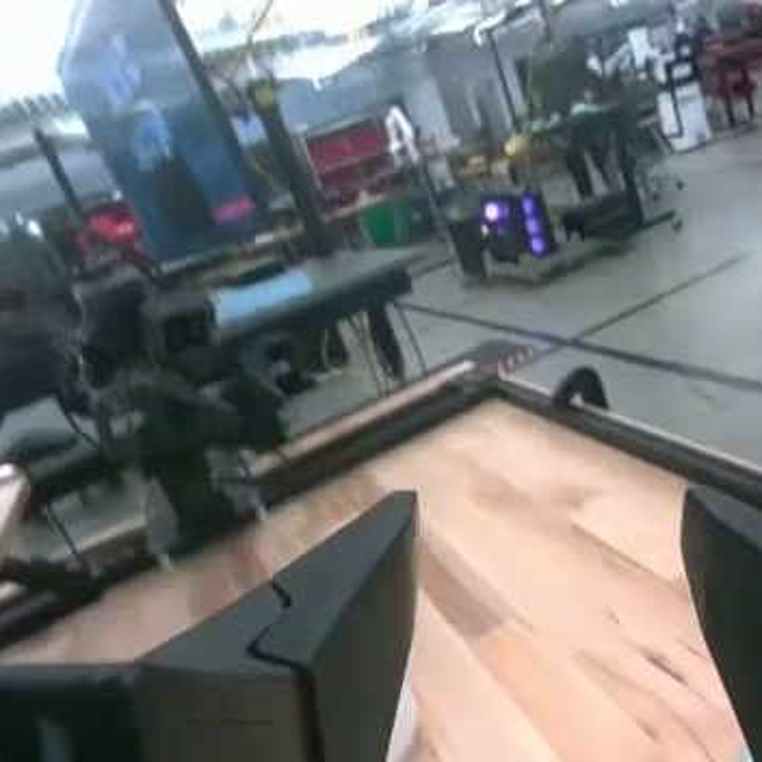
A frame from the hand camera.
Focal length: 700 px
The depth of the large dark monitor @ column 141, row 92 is 1.09 metres.
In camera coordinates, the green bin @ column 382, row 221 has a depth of 5.67 metres.
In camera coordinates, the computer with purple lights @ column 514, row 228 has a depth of 5.18 metres.
